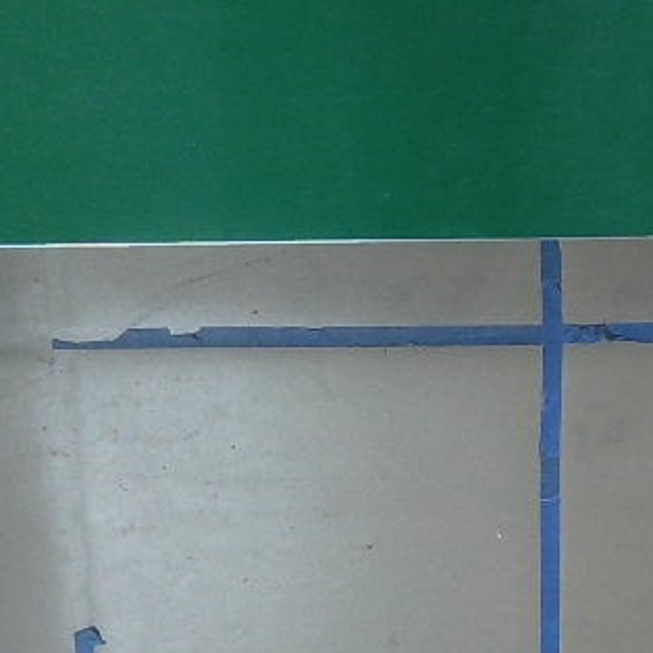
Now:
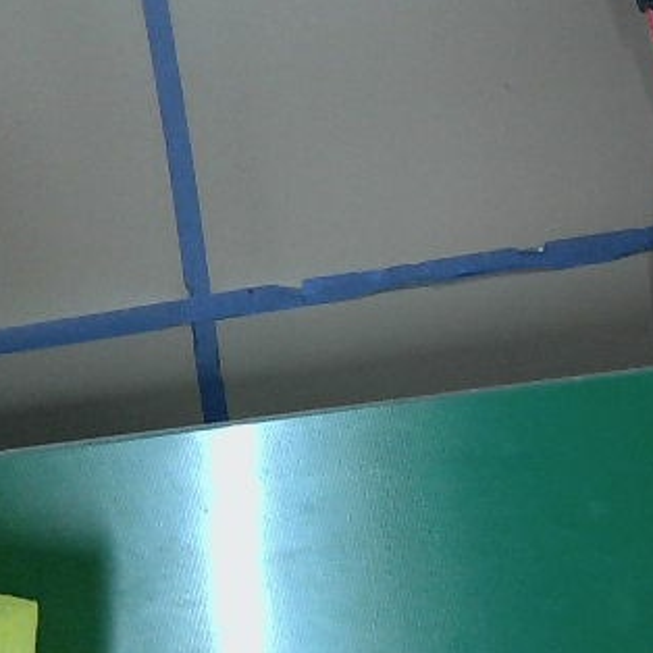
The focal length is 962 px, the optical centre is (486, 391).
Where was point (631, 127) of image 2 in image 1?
out of view
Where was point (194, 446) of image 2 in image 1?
out of view
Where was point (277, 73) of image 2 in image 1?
out of view
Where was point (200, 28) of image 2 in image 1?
out of view
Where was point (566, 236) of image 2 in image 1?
out of view
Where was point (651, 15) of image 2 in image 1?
out of view
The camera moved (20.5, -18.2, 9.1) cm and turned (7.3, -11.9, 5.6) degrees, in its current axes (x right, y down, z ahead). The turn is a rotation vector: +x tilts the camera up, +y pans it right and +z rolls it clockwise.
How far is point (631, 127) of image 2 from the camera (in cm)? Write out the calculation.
Match in image 1: out of view, so can't triangulate
Depth: about 32.2 cm
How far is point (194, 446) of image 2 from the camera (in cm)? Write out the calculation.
Match in image 1: out of view, so can't triangulate
Depth: about 28.8 cm
